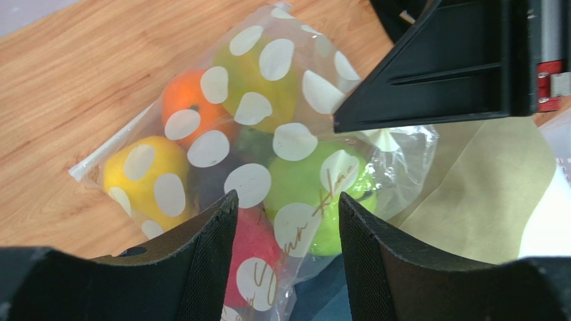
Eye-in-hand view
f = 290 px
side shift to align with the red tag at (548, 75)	Right 105 mm
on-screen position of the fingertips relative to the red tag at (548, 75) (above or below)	Below
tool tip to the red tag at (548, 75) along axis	21 mm
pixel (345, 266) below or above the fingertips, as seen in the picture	Below
